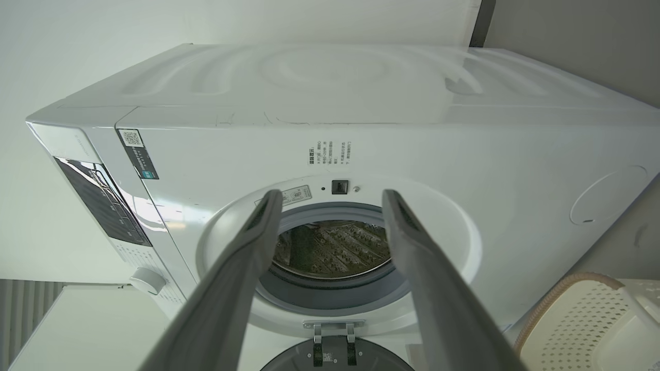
As for pixel (603, 129) and pixel (82, 221), the farther away is pixel (82, 221).
As for pixel (106, 41) and pixel (400, 224), the farther away is pixel (106, 41).
Pixel (580, 133) lies at roughly twenty-eight centimetres from the camera.
distance from pixel (106, 41) to pixel (603, 129) is roughly one hundred ten centimetres
Measured in 3D, the distance from pixel (488, 117) to pixel (400, 224) is twenty-seven centimetres.
The camera sees pixel (187, 184) at a depth of thirty-one centimetres.
Pixel (488, 117) has a depth from the camera of twenty-eight centimetres.
